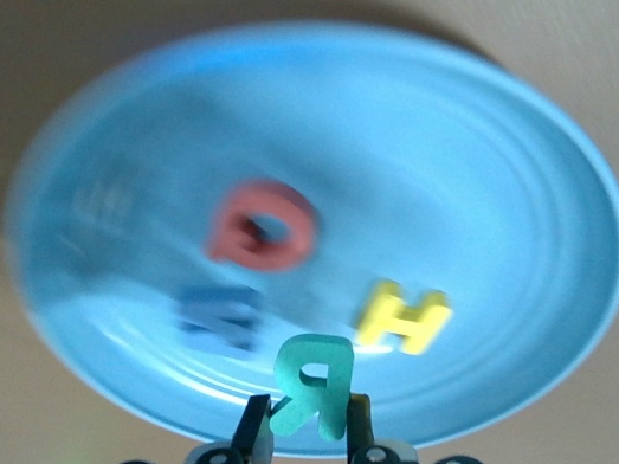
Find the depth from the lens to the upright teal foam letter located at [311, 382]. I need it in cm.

14.2

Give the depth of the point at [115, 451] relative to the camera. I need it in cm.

26.9

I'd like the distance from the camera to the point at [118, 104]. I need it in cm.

11.4

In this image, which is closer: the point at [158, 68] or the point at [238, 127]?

point at [158, 68]

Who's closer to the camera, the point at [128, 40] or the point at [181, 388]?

point at [128, 40]

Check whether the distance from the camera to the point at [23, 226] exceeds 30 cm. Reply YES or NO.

NO

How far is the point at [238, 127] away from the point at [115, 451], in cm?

23.1

